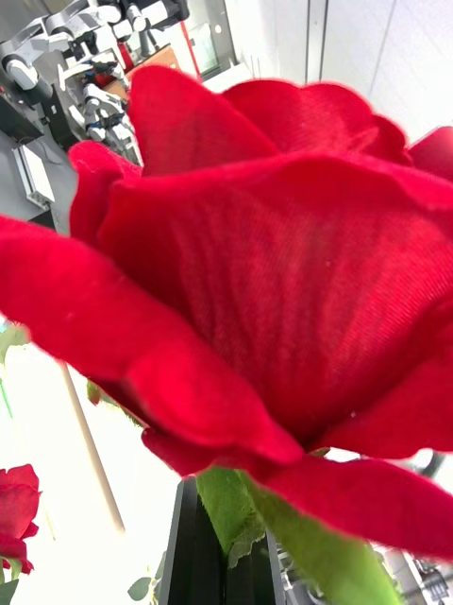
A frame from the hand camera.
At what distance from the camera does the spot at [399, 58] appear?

Roughly 9.4 feet from the viewpoint.

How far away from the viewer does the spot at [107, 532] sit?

About 1.7 feet.

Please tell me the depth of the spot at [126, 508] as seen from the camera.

That's 1.8 feet.

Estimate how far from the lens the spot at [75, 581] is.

Approximately 1.4 feet.

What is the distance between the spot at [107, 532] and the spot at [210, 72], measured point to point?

Approximately 22.4 feet.

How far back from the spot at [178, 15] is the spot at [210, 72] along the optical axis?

by 12.5 feet

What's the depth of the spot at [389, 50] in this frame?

Its depth is about 9.7 feet.

